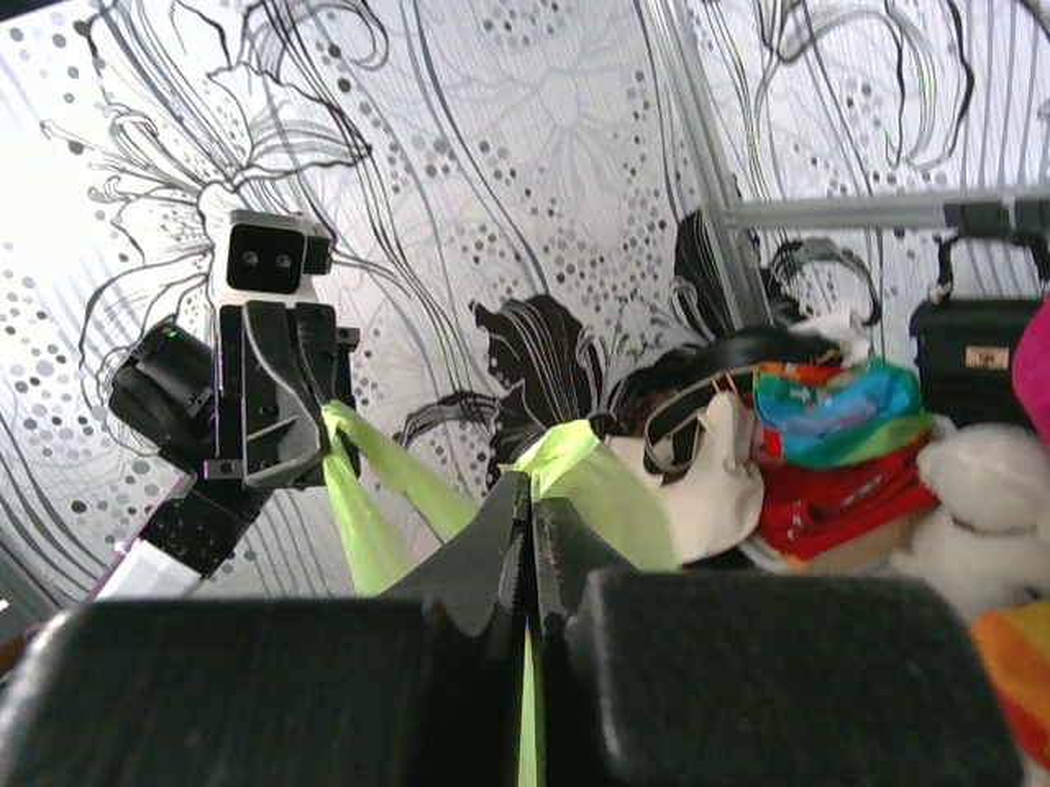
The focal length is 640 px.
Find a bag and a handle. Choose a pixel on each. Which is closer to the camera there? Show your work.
Bag: pixel (724, 364), depth ≈ 89.3 cm
Handle: pixel (942, 291), depth ≈ 66.4 cm
Compare the depths: 66.4 < 89.3
Closer to the camera: handle
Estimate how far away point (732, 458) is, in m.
0.779
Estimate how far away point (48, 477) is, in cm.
74.1
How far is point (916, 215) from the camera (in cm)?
68.4
